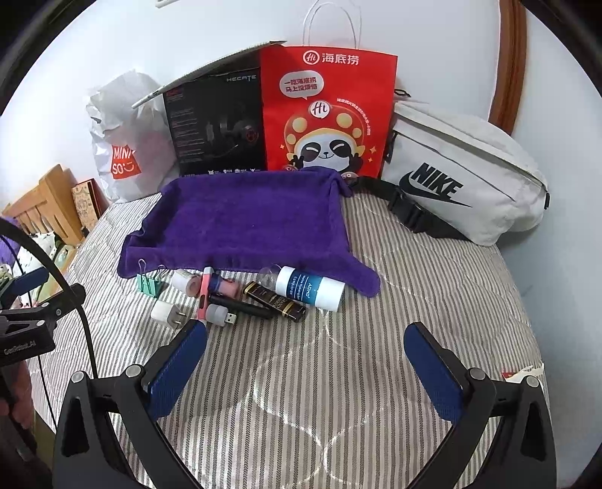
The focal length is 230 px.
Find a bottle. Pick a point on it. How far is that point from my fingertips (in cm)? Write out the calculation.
Where the fingertips would meet: at (307, 319), depth: about 12.9 cm
Bottle: at (323, 292), depth: about 24.7 cm
Forward = object depth - fingertip depth = 24.7 - 12.9 = 11.8 cm
Right of the fingertips: about 1.8 cm
Down from the fingertips: about 0.4 cm
Distance = sqrt(forward^2 + right^2 + down^2) = sqrt(11.8^2 + 1.8^2 + 0.4^2) = 11.9 cm
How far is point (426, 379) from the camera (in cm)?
7.8
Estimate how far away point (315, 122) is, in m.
0.361
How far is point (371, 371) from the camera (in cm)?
21.8
